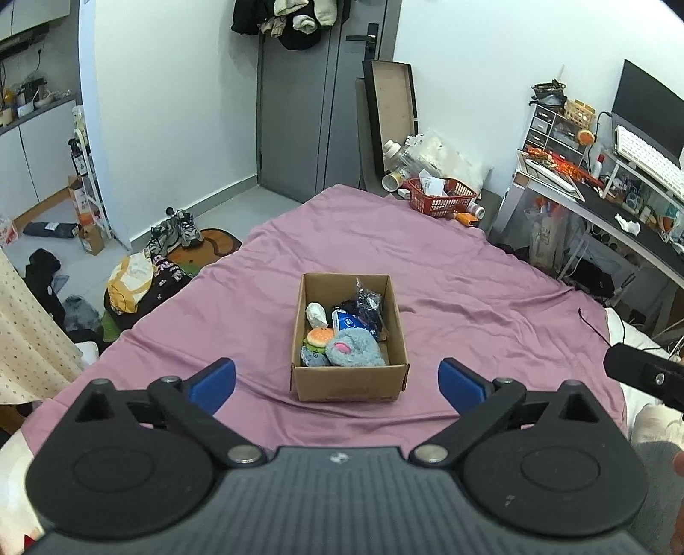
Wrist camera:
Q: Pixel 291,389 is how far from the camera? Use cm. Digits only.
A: 47.2
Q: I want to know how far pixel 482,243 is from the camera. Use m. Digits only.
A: 0.808
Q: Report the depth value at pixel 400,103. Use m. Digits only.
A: 1.084
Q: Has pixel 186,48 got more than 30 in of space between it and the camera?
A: yes
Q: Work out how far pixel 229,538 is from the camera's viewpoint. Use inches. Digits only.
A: 1.4
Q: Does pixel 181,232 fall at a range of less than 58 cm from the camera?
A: no
